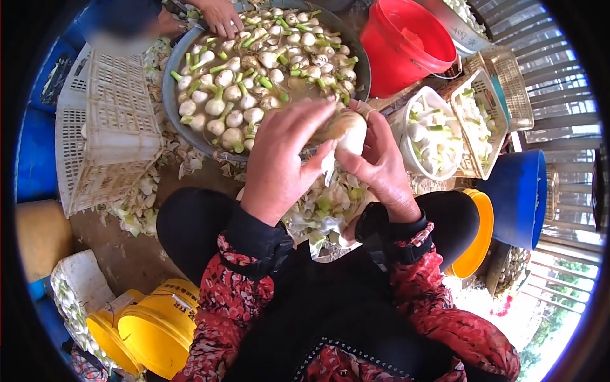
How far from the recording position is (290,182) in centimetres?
20.4

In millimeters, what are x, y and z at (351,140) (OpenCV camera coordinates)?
(50, -65, 231)

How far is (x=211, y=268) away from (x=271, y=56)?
0.53 meters

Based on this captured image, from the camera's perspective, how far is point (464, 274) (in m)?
0.48

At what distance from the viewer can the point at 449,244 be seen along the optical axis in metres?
0.29

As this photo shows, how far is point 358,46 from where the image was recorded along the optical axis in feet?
1.58

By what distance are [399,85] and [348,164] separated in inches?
21.97

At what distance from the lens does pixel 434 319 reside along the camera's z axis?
0.16 m

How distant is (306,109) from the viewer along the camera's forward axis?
211 millimetres

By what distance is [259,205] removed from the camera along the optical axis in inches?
8.15

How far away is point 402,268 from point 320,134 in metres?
0.24

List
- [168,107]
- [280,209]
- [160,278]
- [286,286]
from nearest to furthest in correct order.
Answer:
1. [280,209]
2. [286,286]
3. [168,107]
4. [160,278]

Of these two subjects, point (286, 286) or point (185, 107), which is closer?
point (286, 286)

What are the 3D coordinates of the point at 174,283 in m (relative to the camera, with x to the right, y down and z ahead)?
(-0.507, 0.335, 0.537)

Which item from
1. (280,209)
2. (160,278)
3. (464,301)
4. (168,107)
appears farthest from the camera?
(464,301)

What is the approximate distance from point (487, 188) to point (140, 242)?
1664 mm

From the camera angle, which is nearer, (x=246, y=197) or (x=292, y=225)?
(x=246, y=197)

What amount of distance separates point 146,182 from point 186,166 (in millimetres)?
181

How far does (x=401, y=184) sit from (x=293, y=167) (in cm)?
14.3

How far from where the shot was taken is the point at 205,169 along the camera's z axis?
599mm

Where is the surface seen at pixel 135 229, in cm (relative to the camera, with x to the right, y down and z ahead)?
(-65.8, 13.5, 50.1)

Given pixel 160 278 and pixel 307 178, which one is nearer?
pixel 307 178

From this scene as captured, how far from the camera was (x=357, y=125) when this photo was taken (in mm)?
229
